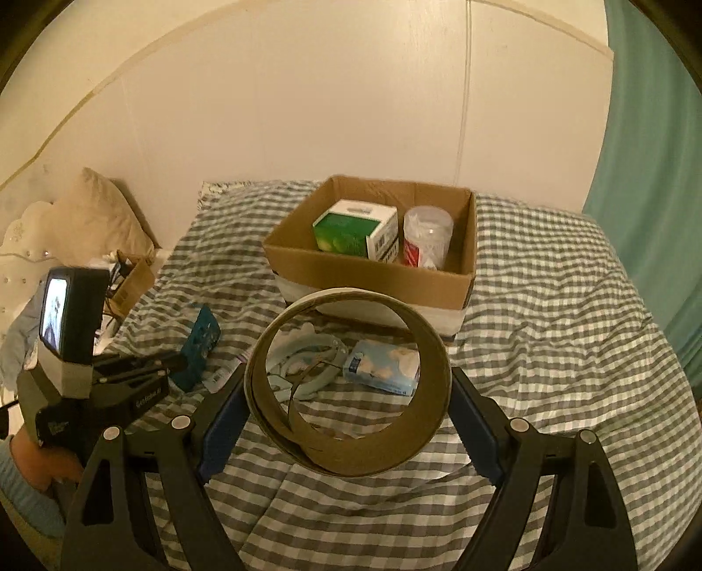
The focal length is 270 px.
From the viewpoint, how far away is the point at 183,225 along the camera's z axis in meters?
0.65

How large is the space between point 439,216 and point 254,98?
421mm

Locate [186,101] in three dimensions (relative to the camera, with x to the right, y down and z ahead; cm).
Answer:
(-36.0, -42.1, 39.4)

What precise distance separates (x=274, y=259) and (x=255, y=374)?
0.20 m

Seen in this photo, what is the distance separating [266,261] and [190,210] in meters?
0.40

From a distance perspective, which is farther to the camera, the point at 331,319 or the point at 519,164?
the point at 519,164

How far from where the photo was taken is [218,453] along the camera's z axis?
6.7cm

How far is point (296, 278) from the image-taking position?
285 millimetres

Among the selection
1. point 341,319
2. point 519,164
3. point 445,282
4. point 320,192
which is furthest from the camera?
point 519,164

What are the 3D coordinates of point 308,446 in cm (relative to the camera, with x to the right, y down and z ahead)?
(-1.9, 6.6, 10.4)

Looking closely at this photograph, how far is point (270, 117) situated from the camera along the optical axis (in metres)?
0.43

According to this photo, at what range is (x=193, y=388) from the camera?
24.4 centimetres

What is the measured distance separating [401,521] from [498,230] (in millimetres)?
411

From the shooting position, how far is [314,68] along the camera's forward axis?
353mm

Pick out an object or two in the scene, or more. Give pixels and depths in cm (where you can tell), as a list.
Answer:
- cardboard box [373,275]: 24.5 cm
- big cardboard tape roll [351,457]: 10.7 cm
- clear tub [428,237]

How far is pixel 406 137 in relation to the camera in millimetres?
432

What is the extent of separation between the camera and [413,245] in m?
0.33

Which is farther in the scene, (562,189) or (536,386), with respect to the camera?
(562,189)
